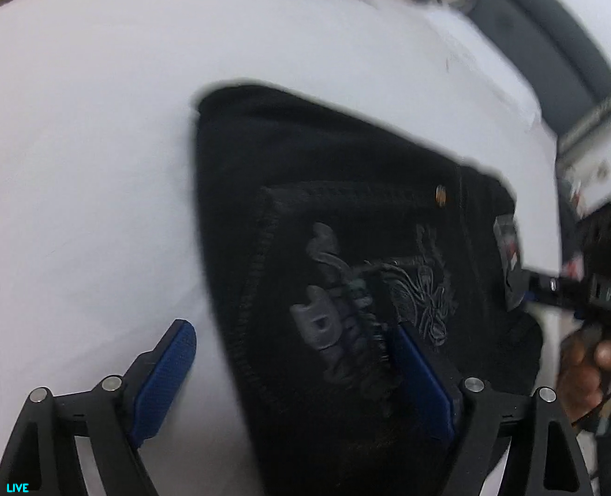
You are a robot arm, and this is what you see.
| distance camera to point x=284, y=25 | 17.1 centimetres |
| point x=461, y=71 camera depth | 33.8 centimetres |
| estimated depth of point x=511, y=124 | 34.3 centimetres |
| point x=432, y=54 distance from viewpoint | 30.3 centimetres |
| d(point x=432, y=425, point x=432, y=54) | 42.1 centimetres |
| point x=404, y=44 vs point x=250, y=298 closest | Point x=250, y=298 |
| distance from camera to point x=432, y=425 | 6.6 centimetres |
